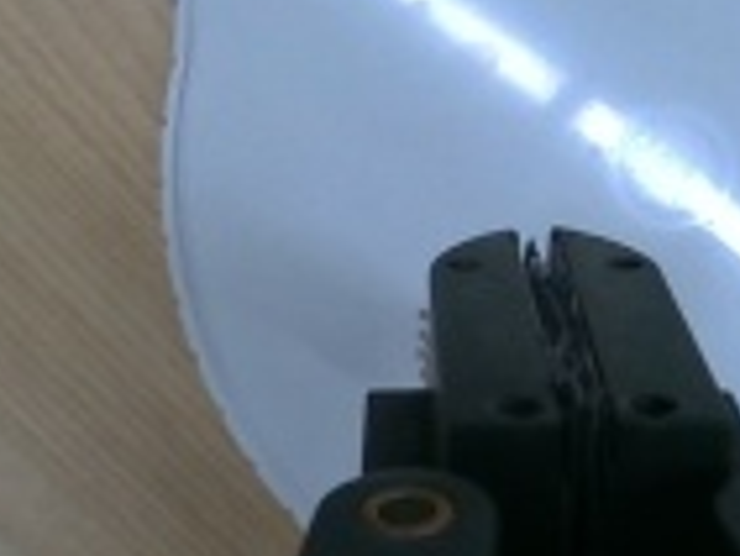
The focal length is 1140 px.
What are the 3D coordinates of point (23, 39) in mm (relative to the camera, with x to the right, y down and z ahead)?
(-62, -43, 210)

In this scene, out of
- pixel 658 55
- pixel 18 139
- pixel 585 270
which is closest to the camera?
pixel 585 270

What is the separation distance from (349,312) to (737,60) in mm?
77

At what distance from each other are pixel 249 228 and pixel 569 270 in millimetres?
89

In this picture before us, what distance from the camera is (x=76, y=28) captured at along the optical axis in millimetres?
209

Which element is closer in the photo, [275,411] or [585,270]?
[585,270]

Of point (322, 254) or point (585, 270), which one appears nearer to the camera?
point (585, 270)

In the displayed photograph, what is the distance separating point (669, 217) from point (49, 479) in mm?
118

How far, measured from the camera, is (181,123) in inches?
7.60

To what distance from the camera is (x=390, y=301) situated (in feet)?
0.622

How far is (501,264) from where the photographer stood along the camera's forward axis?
0.119m

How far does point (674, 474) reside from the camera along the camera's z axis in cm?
8.1

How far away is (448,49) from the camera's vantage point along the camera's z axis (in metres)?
0.190

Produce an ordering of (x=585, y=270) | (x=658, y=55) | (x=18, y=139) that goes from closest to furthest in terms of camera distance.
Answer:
(x=585, y=270) < (x=658, y=55) < (x=18, y=139)

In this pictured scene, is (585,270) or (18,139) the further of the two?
(18,139)

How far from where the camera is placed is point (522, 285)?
11.0 cm

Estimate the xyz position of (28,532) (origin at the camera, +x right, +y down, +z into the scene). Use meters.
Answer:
(-0.060, 0.045, 0.208)

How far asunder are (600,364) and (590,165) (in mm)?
103

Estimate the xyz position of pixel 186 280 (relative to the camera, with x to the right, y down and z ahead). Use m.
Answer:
(-0.030, 0.000, 0.191)

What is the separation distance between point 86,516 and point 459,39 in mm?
106

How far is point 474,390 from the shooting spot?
8.6cm

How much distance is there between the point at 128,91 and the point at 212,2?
0.025 metres

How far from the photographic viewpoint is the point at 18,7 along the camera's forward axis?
21.0cm
